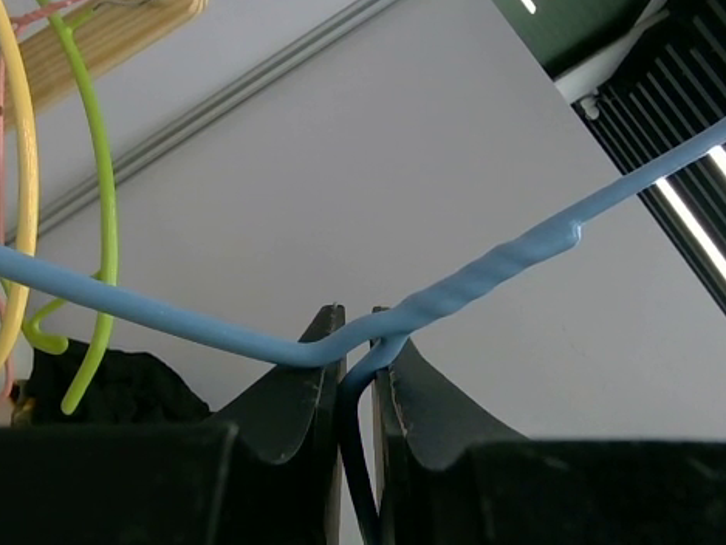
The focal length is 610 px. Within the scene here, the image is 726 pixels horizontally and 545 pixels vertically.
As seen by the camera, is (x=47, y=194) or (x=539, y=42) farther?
(x=539, y=42)

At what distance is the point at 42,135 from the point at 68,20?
51.1cm

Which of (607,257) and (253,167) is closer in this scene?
(607,257)

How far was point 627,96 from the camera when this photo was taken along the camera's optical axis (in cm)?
316.3

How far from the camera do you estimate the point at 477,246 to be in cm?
91.2

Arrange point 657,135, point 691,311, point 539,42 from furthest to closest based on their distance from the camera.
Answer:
point 657,135 → point 539,42 → point 691,311

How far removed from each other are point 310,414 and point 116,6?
0.400 metres

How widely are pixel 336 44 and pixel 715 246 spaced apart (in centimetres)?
276.3

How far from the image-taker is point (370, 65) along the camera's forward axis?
961 mm

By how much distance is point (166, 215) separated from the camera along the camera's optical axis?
0.997 meters

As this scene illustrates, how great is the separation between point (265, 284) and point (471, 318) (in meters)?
0.324

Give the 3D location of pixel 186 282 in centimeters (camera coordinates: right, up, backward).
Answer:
(-28.8, -1.6, -98.3)

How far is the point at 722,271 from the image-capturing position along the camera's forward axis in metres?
3.053

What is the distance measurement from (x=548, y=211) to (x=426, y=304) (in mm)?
839

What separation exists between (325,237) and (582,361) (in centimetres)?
42.2

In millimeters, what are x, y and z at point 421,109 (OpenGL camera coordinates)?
(93, 258, -943)

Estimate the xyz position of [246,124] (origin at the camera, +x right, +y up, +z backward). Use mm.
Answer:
(-192, 245, -986)

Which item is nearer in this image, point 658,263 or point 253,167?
point 658,263

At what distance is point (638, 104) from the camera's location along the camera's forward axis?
3.117 m

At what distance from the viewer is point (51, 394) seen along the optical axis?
66.3 cm

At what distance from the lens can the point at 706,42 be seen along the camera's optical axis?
2.444 metres

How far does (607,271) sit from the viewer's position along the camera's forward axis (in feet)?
2.887

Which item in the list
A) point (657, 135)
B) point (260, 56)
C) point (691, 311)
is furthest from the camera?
point (657, 135)
